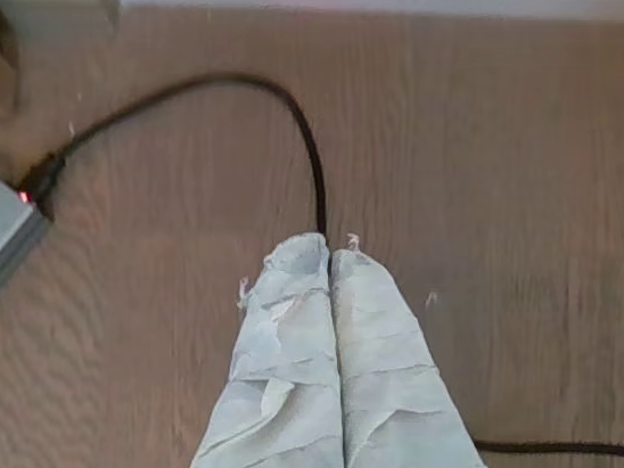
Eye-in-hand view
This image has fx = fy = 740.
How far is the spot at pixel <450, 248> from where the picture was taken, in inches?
approximately 26.8in
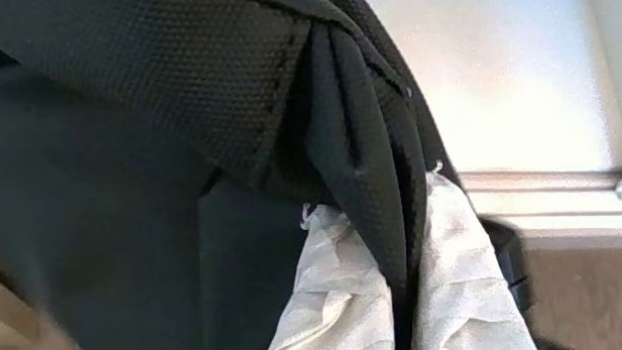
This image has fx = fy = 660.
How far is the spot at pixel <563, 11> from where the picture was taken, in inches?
approximately 46.5in
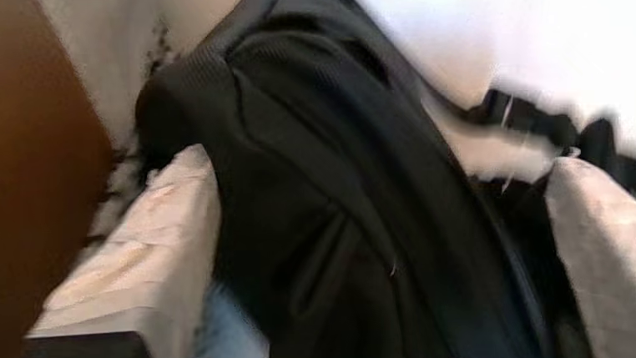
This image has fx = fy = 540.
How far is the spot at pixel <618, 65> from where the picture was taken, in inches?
approximately 20.4in
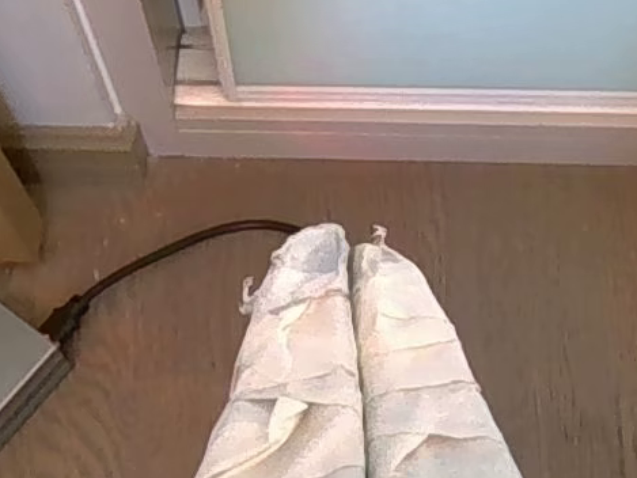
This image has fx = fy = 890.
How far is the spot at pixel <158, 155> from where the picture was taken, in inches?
approximately 34.1in
